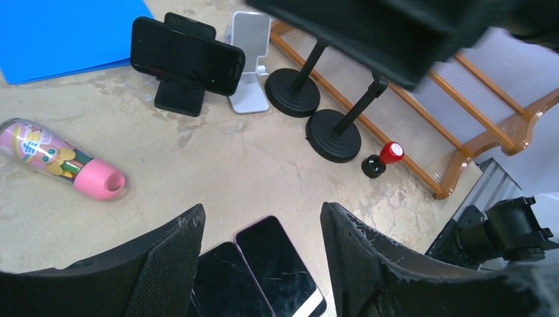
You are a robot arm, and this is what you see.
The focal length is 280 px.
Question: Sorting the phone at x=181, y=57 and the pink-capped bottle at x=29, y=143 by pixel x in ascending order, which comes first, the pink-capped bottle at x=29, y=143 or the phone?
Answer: the pink-capped bottle

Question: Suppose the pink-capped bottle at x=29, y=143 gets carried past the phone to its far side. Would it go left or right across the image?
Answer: right

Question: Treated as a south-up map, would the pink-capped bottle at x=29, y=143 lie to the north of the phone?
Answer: yes

